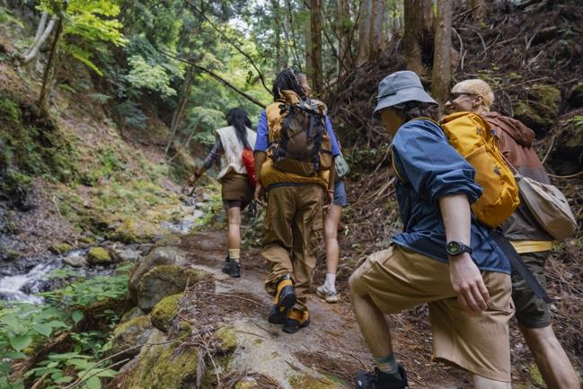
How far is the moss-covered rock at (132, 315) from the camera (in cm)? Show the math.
Edge pixels: (119, 322), (144, 312)
Real size ≈ 33.4 cm
Size in pixels = √((144 - 119)² + (322 - 312)²) = 27 px
Focal length ≈ 360 px
Distance from the camera = focal length × real size / size in pixels = 360 × 33.4 / 27 = 445.3 cm
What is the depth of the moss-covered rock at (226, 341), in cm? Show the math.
Edge pixels: (226, 327), (226, 352)
Real size ≈ 17.6 cm
Size in pixels = 352 - 327 = 25 px
Distance from the camera = focal length × real size / size in pixels = 360 × 17.6 / 25 = 253.4 cm
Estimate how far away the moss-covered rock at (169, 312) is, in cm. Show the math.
Edge pixels: (180, 293), (160, 330)
Real size ≈ 39.5 cm
Size in pixels = √((180 - 160)² + (330 - 293)²) = 42 px
Distance from the camera = focal length × real size / size in pixels = 360 × 39.5 / 42 = 338.6 cm
